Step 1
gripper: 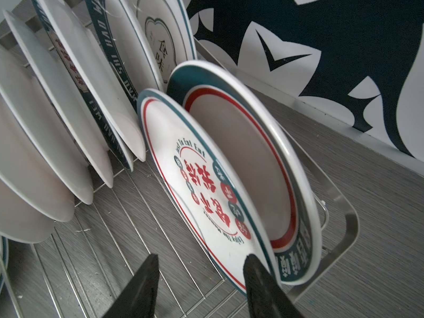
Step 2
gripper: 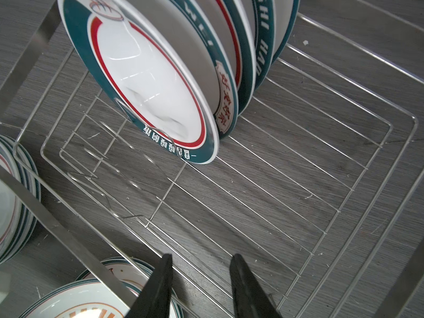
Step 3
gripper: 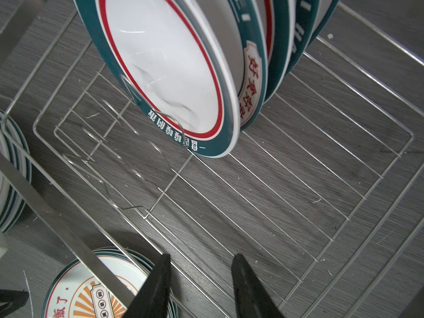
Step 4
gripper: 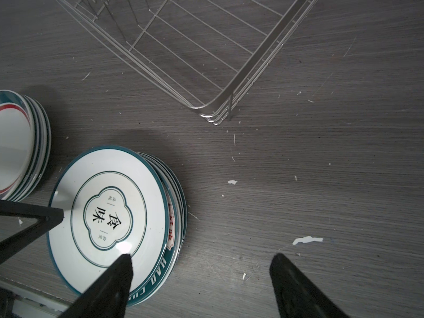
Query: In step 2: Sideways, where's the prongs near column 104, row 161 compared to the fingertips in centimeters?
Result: 15.4cm to the left
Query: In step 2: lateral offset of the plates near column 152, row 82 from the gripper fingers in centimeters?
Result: 4.5cm to the left
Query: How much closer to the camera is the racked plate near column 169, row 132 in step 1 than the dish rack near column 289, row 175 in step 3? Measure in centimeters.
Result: 6.5cm
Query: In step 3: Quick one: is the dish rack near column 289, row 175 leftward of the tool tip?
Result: no
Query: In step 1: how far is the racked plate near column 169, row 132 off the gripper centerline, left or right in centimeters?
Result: 3.2cm to the left
